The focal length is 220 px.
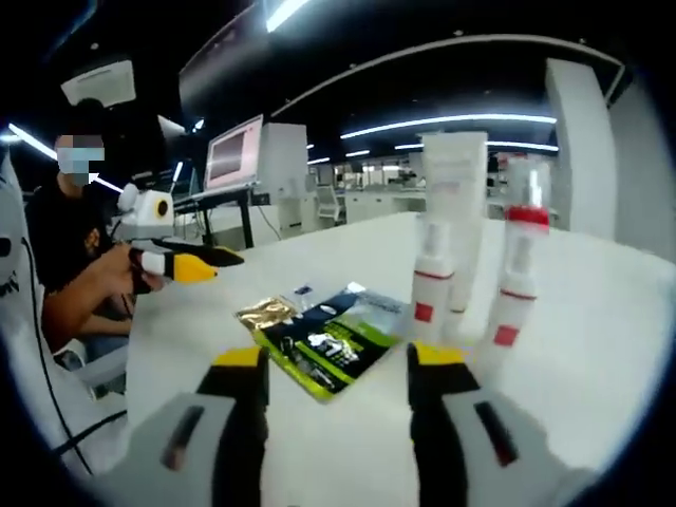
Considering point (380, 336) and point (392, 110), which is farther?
point (392, 110)

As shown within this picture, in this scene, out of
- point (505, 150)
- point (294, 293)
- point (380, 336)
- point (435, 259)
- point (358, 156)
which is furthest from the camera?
point (358, 156)

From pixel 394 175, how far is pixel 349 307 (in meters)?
5.755

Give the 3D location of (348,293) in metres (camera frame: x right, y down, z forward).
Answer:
(0.015, 0.057, 0.304)

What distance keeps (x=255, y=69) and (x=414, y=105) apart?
3.028m

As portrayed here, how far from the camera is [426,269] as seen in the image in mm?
145

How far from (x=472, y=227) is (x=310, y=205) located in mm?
3894

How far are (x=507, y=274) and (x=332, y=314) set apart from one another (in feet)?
0.633

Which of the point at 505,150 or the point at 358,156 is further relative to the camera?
the point at 358,156

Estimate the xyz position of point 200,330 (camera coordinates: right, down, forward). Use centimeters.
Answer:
(-16.9, 9.7, 22.5)

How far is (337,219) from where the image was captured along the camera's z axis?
3.588m

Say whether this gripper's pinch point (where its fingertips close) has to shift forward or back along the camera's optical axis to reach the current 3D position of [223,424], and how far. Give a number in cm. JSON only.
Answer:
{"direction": "back", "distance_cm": 7.9}

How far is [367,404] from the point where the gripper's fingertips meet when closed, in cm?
6.3

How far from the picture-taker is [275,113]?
3.883 metres

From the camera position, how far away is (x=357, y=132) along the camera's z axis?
505.0 centimetres

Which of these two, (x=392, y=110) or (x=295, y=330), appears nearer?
(x=295, y=330)

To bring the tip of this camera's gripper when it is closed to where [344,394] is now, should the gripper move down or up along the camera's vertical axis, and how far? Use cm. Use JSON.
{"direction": "down", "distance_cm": 5.6}

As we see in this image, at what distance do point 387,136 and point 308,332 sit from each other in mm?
6028

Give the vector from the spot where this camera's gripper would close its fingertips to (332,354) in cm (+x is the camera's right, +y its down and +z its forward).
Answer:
(-1.6, 3.8, 5.9)

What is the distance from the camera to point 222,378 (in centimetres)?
7.5

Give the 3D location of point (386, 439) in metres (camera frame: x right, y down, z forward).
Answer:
(0.033, 0.126, 0.107)

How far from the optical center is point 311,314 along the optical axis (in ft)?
0.842

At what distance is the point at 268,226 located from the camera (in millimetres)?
2118

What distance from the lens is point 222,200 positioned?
0.673m

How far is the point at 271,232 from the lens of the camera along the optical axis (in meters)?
2.147

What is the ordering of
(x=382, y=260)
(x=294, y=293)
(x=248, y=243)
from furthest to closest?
(x=248, y=243), (x=382, y=260), (x=294, y=293)

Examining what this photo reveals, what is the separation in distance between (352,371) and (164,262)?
23.1 centimetres
